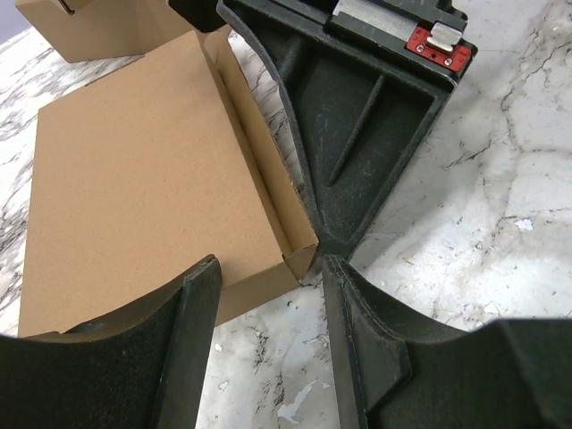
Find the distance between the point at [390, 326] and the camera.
7.4 cm

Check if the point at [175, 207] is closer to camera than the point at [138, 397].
no

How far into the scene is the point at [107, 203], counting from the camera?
18.8 cm

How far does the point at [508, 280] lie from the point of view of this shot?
14.8 cm

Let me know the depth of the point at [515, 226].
15.9 cm

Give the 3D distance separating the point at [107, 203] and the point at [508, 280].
19.9 cm

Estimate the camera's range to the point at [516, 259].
15.2 cm

